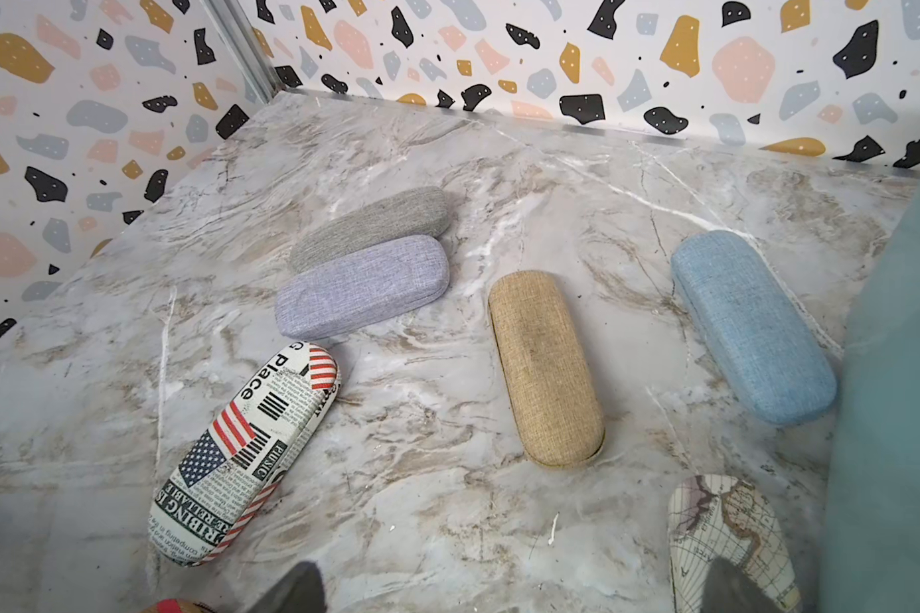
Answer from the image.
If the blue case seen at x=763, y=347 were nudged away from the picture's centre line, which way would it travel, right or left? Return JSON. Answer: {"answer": "right"}
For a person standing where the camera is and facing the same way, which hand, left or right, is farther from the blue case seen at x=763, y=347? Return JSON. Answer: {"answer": "left"}
